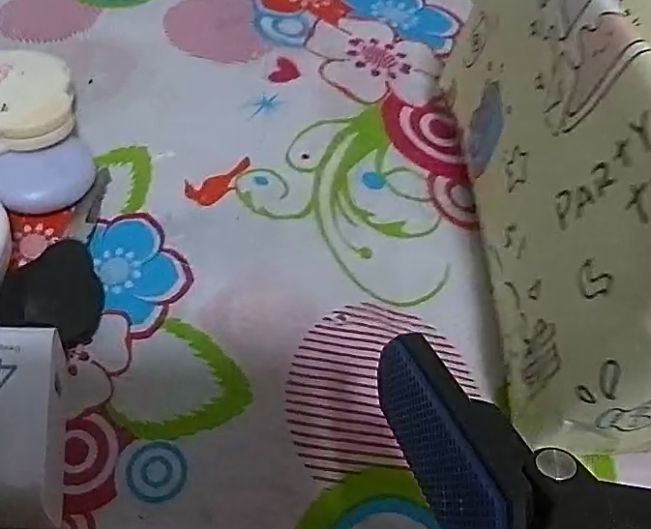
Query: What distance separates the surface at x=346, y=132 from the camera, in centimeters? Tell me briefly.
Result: About 23.1 cm from the camera.
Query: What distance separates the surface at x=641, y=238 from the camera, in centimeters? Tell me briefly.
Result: About 11.4 cm from the camera.
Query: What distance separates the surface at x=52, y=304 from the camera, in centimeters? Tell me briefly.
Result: About 15.2 cm from the camera.
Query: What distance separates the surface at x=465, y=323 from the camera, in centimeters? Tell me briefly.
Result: About 18.6 cm from the camera.
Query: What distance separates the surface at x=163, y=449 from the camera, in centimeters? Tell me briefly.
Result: About 14.2 cm from the camera.
